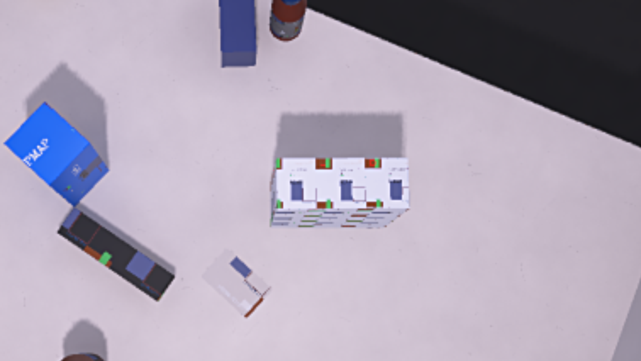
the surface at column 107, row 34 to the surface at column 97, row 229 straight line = 1 foot
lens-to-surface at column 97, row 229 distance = 5 feet
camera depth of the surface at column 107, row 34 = 5 feet
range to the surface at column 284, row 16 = 5 feet
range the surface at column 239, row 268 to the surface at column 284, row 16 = 1 foot
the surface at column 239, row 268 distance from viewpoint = 5 feet
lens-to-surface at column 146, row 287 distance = 5 feet
